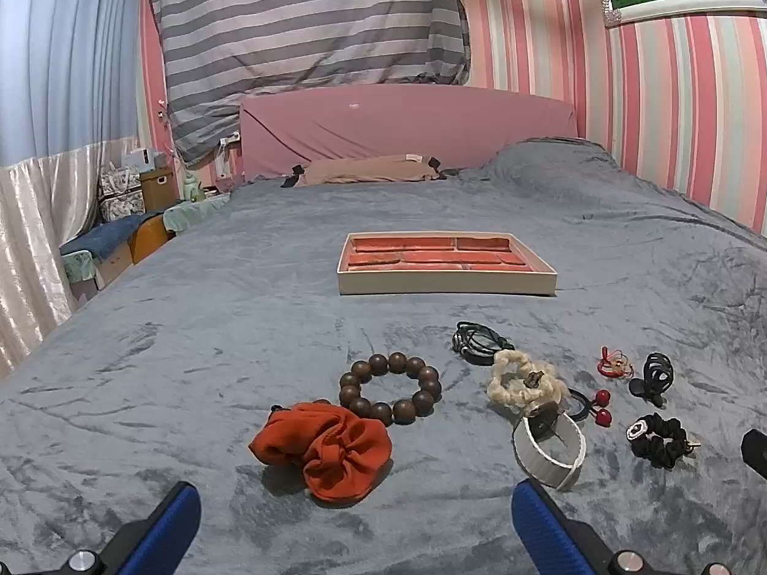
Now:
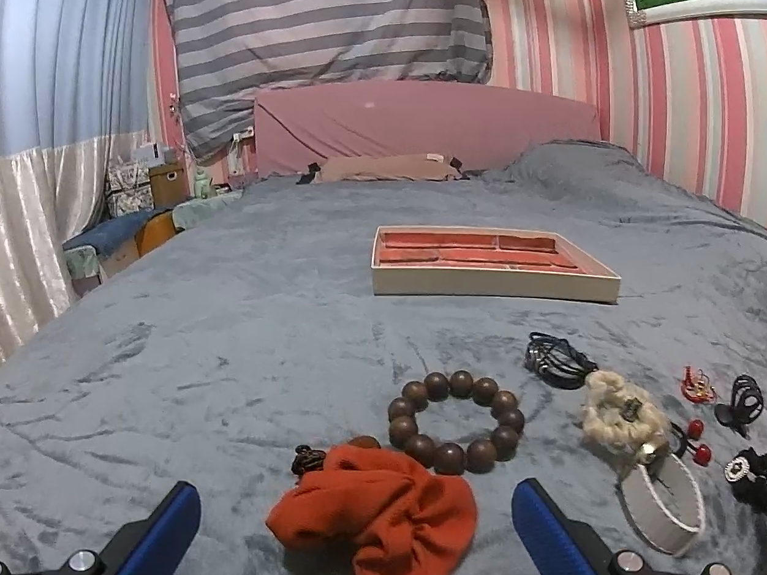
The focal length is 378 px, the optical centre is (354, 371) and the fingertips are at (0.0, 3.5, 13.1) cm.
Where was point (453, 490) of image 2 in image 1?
[372, 428]
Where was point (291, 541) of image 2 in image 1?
[264, 456]
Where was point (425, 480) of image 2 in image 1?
[354, 422]
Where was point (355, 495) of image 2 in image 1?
[301, 423]
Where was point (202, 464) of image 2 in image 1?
[205, 424]
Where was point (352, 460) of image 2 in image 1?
[305, 408]
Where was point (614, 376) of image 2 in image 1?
[520, 354]
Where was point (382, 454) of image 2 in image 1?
[326, 406]
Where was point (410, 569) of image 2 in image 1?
[341, 478]
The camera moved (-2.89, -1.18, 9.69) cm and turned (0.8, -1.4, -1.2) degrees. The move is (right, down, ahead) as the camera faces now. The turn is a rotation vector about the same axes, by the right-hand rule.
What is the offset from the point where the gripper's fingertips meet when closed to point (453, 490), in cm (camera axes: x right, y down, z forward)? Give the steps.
Match in image 1: (372, 428)
Lens distortion: too large to triangulate
Depth by eye ≈ 17.0 cm
Right of the camera ≈ 4.7 cm
Down from the camera ≈ 5.7 cm
Offset = (right, down, depth) - fingertips = (4.7, 5.7, 17.0) - (0.0, 3.5, 13.1) = (4.7, 2.2, 3.9) cm
If I closed now, would that point be between the fingertips? no
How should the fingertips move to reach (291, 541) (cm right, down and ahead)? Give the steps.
Match in image 1: (264, 456)
Lens distortion: too large to triangulate
Depth by eye ≈ 14.2 cm
Right of the camera ≈ -2.6 cm
Down from the camera ≈ 6.9 cm
Offset = (right, down, depth) - fingertips = (-2.6, 6.9, 14.2) - (0.0, 3.5, 13.1) = (-2.6, 3.4, 1.1) cm
If I closed now, would that point be between the fingertips? no
